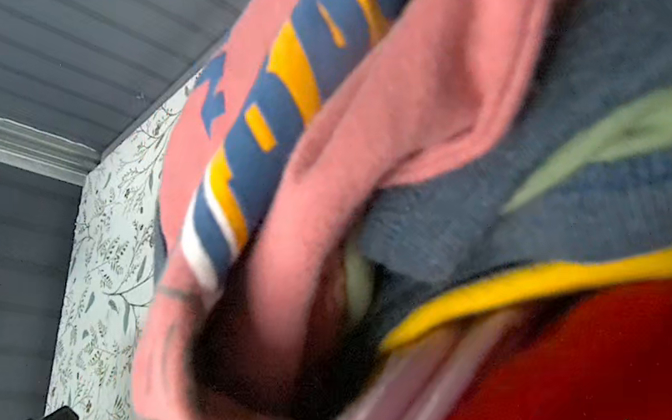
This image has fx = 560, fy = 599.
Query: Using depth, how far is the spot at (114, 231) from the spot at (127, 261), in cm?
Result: 8.0
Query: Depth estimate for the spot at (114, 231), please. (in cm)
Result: 73.3
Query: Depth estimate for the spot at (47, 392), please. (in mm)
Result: 808
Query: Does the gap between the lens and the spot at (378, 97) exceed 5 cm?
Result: yes
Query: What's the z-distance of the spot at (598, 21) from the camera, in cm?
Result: 6.7
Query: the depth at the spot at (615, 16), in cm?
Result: 6.6
